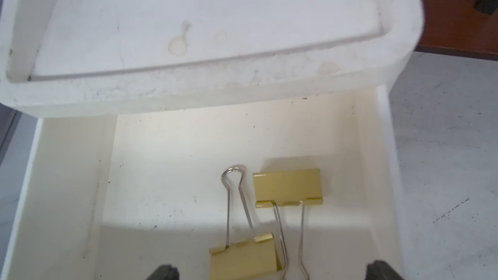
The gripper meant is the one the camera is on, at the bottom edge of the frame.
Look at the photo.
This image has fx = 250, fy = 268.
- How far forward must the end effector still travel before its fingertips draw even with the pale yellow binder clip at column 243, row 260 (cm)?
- About 6.4 cm.
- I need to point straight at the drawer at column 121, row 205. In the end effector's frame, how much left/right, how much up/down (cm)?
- Move the gripper 13.4 cm to the left and 6.8 cm down.
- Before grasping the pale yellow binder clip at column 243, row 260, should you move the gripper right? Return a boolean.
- false
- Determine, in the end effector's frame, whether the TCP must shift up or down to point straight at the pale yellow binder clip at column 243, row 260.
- Go down.
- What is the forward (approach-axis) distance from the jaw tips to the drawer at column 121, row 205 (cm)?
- I'd say 11.0 cm.
